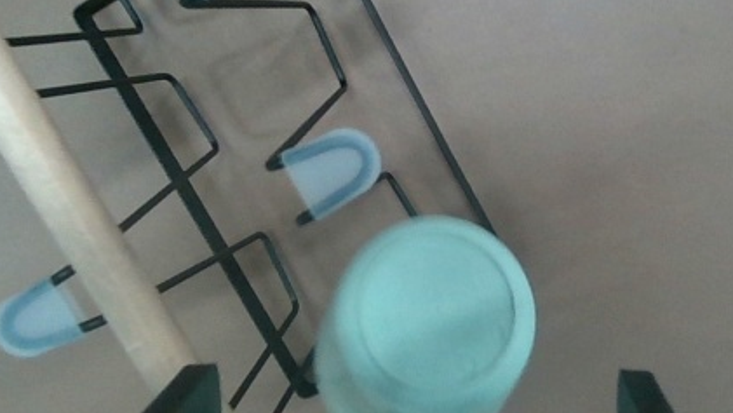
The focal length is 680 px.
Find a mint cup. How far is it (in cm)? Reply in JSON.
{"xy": [427, 328], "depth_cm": 20.9}
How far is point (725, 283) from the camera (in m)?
0.340
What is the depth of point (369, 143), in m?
0.184
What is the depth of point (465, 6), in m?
0.325
